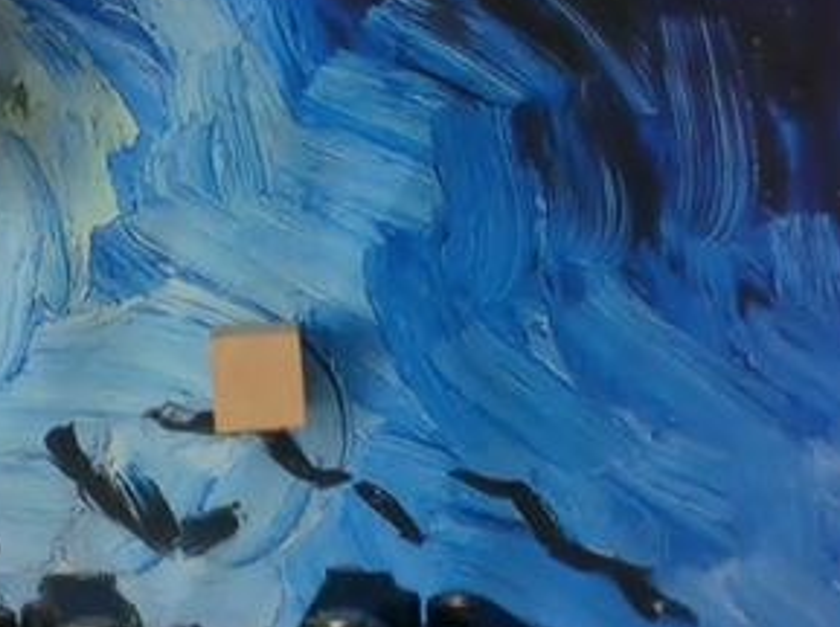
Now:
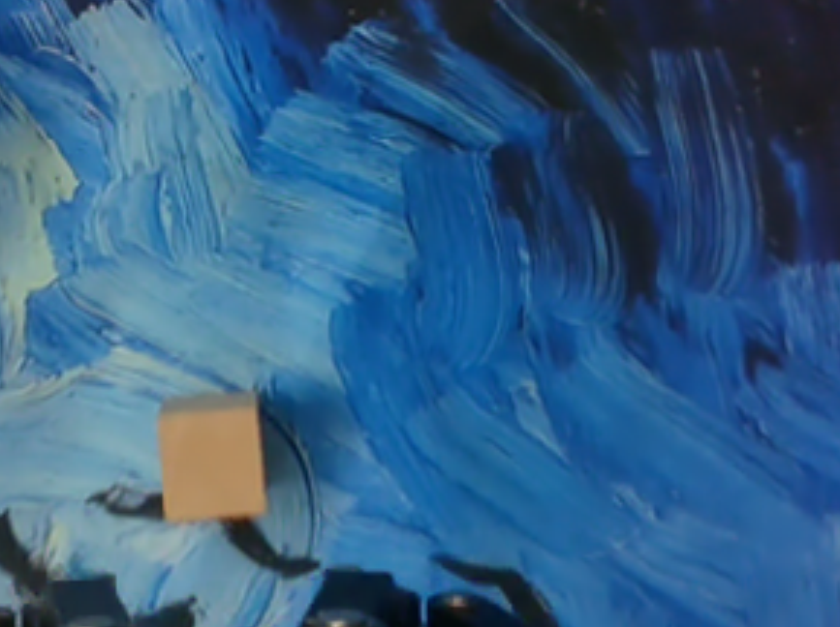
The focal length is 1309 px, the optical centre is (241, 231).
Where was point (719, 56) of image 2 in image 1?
[723, 25]
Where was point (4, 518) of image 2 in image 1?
[69, 429]
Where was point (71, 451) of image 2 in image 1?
[129, 371]
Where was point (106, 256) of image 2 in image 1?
[163, 197]
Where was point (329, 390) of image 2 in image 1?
[362, 321]
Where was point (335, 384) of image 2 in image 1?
[368, 316]
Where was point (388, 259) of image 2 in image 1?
[417, 204]
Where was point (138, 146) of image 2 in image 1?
[193, 98]
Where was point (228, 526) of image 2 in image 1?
[268, 441]
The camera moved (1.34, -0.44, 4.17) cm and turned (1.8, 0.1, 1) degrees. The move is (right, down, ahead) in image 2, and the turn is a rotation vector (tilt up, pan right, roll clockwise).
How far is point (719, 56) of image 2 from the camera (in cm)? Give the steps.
In image 1: (723, 25)
Lens distortion: small
Without the rotation = (723, 25) rotated by (-1.8, -0.1, -1) degrees = (715, 59)
Shift in x = 715 - 719 = -4 px, too small to triangulate
Depth by eye ≈ 39.0 cm
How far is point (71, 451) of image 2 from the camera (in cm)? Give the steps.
In image 1: (129, 371)
Lens distortion: small
Without the rotation = (129, 371) rotated by (-1.8, -0.1, -1) degrees = (129, 415)
Shift in x = 129 - 71 = 58 px
Pixels from centre = 129 - 241 = -112 px
Depth = (focal length · move right - pixels from centre · move ahead) / shift = (1309 · 1.34 - (-112) · 4.17) / 58 = (1754.06 - (-467.04)) / 58 = 2221.1 / 58 = 38.3 cm
